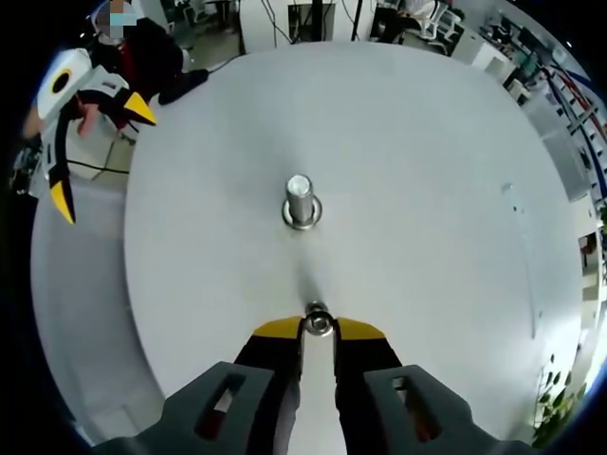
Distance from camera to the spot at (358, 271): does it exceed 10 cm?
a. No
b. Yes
b.
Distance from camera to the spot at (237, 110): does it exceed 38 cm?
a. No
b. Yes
a.
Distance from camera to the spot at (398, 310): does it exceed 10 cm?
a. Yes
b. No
a.
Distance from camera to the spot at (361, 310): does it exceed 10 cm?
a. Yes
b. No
a.
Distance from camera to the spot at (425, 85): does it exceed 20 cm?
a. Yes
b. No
a.
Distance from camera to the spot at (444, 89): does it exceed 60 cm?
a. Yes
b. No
b.
